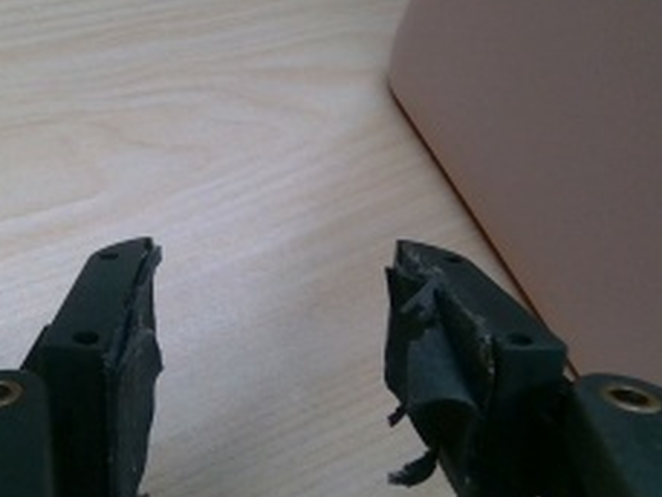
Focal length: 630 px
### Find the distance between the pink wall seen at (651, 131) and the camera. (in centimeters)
13.2

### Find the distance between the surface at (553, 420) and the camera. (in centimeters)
8.0

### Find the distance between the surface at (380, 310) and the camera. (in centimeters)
16.0

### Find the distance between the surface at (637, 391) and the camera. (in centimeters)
7.7

